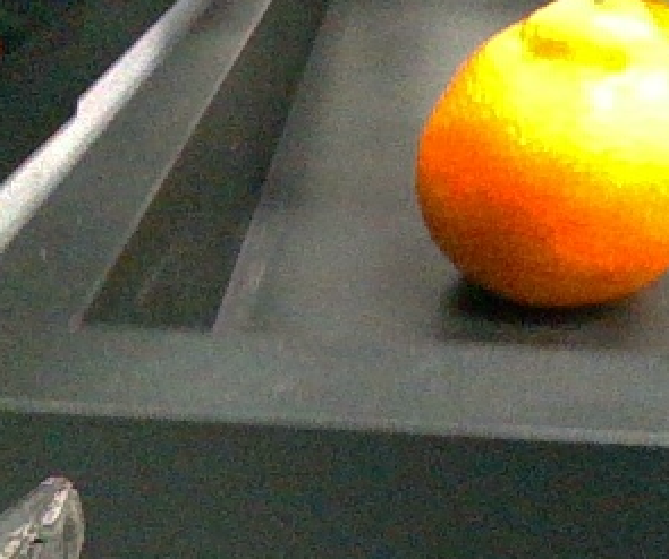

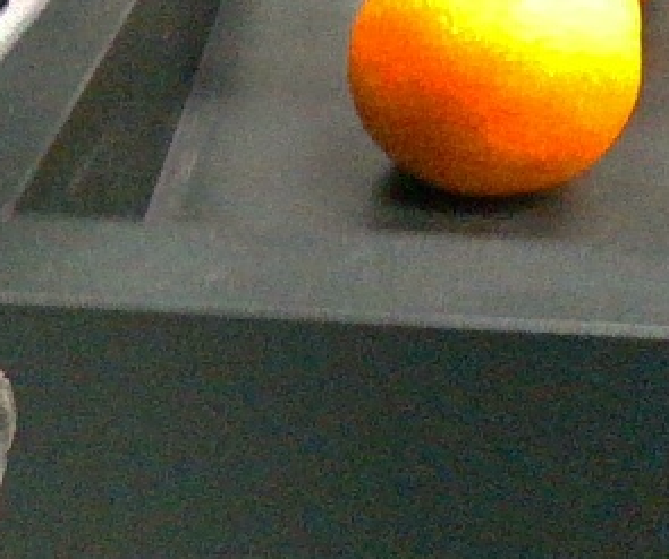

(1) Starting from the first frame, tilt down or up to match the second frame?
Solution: down
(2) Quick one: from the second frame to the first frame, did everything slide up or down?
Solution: down
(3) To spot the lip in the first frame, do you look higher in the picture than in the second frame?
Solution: no
